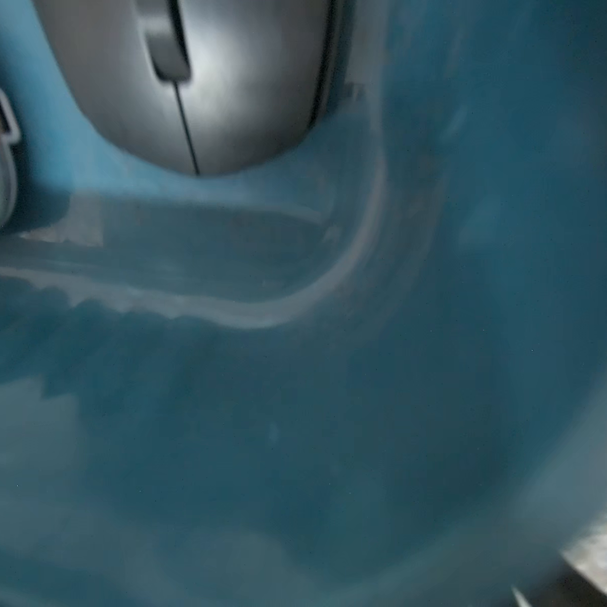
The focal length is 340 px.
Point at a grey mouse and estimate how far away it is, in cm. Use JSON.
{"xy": [200, 81], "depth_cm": 6.1}
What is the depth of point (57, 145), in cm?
9.0
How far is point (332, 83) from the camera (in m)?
0.071
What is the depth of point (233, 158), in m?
0.068
